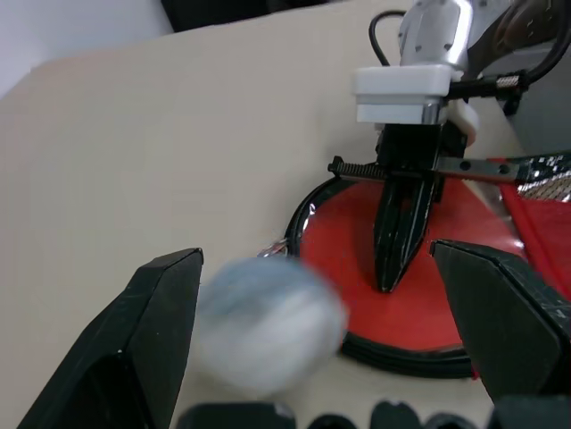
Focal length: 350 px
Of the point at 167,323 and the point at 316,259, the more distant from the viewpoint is the point at 316,259.
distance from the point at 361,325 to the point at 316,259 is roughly 5.5 centimetres
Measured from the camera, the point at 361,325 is 20.6 centimetres away.
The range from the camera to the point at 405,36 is 20.2 centimetres.
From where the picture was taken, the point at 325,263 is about 23.9 centimetres away.
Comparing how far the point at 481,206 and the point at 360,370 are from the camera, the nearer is the point at 360,370.
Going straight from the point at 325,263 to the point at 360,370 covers 7.1 centimetres.
